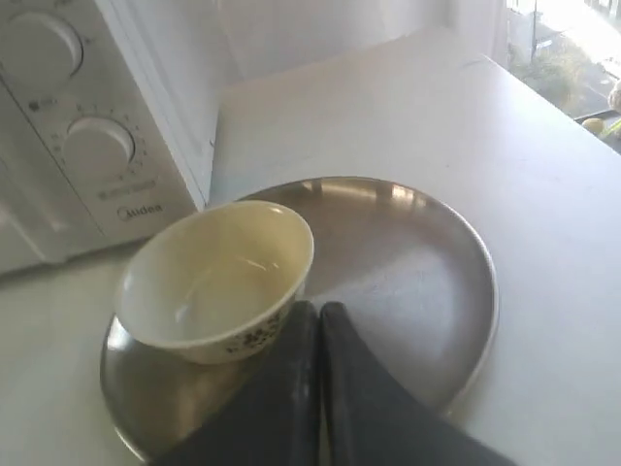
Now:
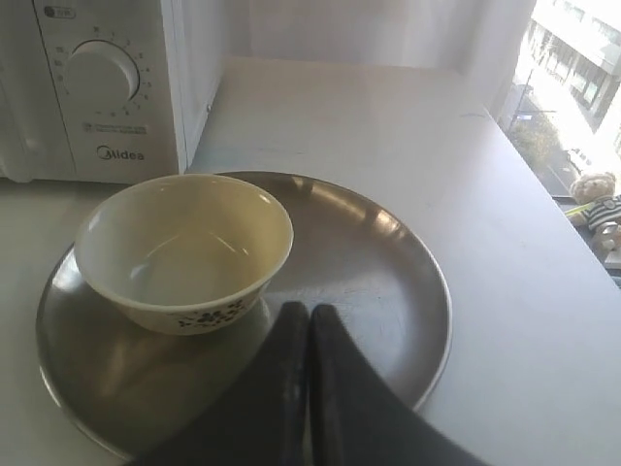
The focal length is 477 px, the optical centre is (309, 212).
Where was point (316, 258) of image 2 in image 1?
[346, 252]
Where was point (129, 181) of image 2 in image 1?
[155, 232]
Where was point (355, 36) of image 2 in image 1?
[334, 27]
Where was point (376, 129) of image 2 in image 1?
[376, 110]
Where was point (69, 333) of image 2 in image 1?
[134, 388]
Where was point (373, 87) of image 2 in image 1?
[364, 71]
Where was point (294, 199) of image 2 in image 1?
[309, 202]
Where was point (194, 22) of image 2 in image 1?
[170, 68]
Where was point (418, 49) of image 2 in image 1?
[400, 19]
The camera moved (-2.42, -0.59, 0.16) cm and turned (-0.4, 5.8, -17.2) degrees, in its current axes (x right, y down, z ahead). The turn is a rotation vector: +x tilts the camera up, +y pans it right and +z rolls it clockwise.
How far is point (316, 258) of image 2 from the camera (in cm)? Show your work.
Same point in image 1: (346, 252)
Lens distortion: small
With the camera's turn undone = (346, 252) rotated by (0.4, -5.8, 17.2) degrees = (285, 251)
Shift in x = 285 - 316 = -31 px
Pixels from centre = 285 - 309 = -24 px
Depth = (focal length * move right - pixels from centre * move ahead) / shift = (477 * (-2.42) - (-24) * 0.16) / (-31) = (-1154.34 - (-3.84)) / (-31) = -1150.5 / (-31) = 37.1 cm
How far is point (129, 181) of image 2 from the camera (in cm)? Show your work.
Same point in image 1: (155, 232)
Lens distortion: small
With the camera's turn undone = (155, 232) rotated by (0.4, -5.8, 17.2) degrees = (102, 174)
Shift in x = 102 - 129 = -27 px
Pixels from centre = 102 - 309 = -207 px
Depth = (focal length * move right - pixels from centre * move ahead) / shift = (477 * (-2.42) - (-207) * 0.16) / (-27) = (-1154.34 - (-33.12)) / (-27) = -1121.22 / (-27) = 41.5 cm
